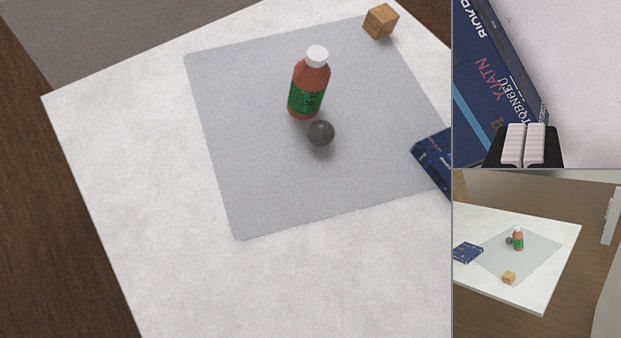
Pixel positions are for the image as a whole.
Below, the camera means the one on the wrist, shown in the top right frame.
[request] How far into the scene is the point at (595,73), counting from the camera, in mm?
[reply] It's about 160mm away.
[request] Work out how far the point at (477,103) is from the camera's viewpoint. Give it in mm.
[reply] It's roughly 140mm from the lens.
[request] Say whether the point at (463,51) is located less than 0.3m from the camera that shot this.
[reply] yep
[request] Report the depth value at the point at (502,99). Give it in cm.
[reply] Around 13.9cm.
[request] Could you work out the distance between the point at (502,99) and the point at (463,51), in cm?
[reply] Estimated: 2.4cm.
